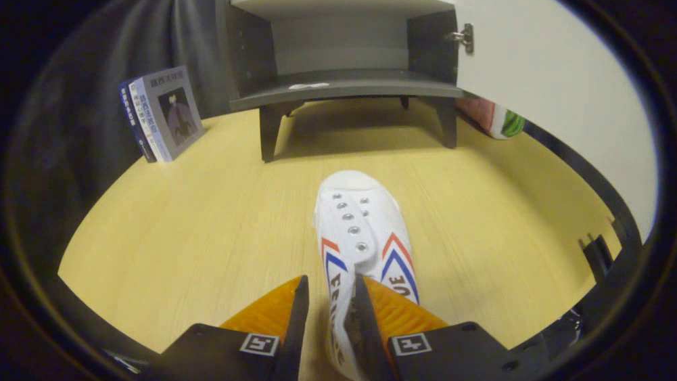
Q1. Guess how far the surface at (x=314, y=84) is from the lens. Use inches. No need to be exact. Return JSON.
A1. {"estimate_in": 12}

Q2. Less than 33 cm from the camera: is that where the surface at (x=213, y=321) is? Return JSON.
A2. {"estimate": true}

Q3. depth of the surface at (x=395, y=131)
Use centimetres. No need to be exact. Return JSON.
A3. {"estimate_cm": 43}

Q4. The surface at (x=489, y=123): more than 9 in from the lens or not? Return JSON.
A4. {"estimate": true}

